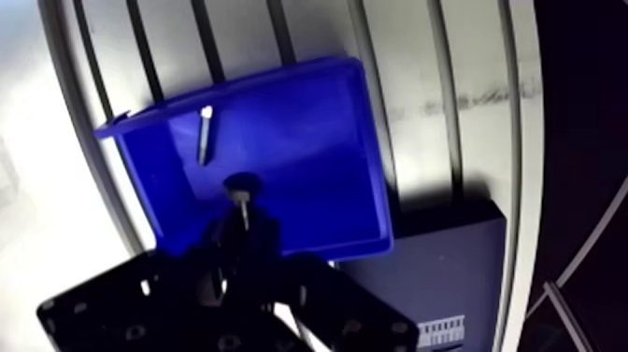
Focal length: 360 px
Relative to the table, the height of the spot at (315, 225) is four centimetres.
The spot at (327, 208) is three centimetres above the table.
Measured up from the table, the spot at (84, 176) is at zero centimetres.
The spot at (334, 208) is three centimetres above the table.
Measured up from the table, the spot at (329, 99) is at zero centimetres.
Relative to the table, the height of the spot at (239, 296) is fifteen centimetres.
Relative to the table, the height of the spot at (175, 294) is sixteen centimetres.
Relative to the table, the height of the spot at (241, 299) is fifteen centimetres.
